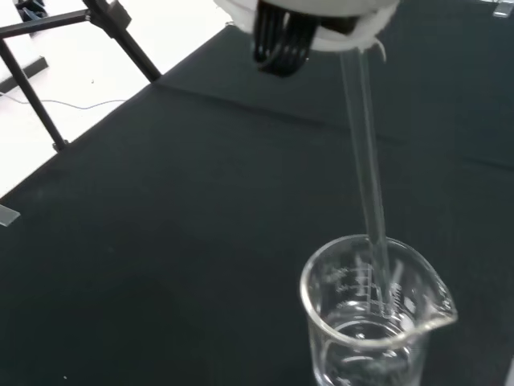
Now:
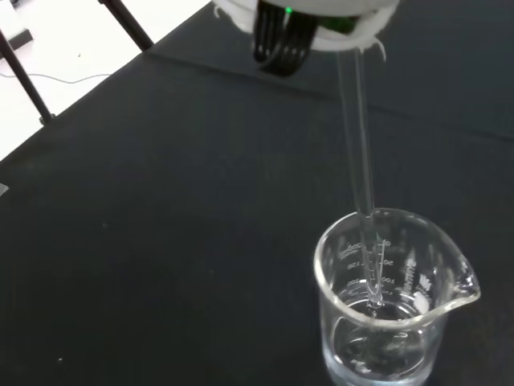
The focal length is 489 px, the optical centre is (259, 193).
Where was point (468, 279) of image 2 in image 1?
[446, 302]
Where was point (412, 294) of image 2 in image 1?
[398, 316]
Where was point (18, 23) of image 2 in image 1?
[33, 52]
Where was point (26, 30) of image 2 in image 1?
[42, 58]
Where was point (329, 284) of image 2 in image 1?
[316, 307]
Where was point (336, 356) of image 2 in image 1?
[324, 375]
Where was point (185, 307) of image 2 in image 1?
[185, 328]
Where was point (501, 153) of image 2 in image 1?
[490, 181]
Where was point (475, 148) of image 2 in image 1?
[466, 175]
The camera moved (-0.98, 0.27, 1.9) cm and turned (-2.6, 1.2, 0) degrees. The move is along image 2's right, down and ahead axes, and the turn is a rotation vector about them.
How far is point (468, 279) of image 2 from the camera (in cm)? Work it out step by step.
Same point in image 1: (446, 302)
Lens distortion: small
Without the rotation = (446, 302) rotated by (2.6, -1.2, 0) degrees = (433, 278)
Disparity in x = 433 - 468 = -35 px
Pixels from centre = 433 - 259 = 174 px
Depth = (focal length * move right - pixels from centre * move ahead) / disparity = (489 * (-0.98) - 174 * 1.9) / (-35) = (-479.22 - 330.6) / (-35) = -809.82 / (-35) = 23.1 cm
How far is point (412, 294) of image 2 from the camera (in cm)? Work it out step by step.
Same point in image 1: (398, 316)
Lens distortion: small
Without the rotation = (398, 316) rotated by (2.6, -1.2, 0) degrees = (386, 292)
Disparity in x = 386 - 412 = -26 px
Pixels from centre = 386 - 259 = 127 px
Depth = (focal length * move right - pixels from centre * move ahead) / disparity = (489 * (-0.98) - 127 * 1.9) / (-26) = (-479.22 - 241.3) / (-26) = -720.52 / (-26) = 27.7 cm
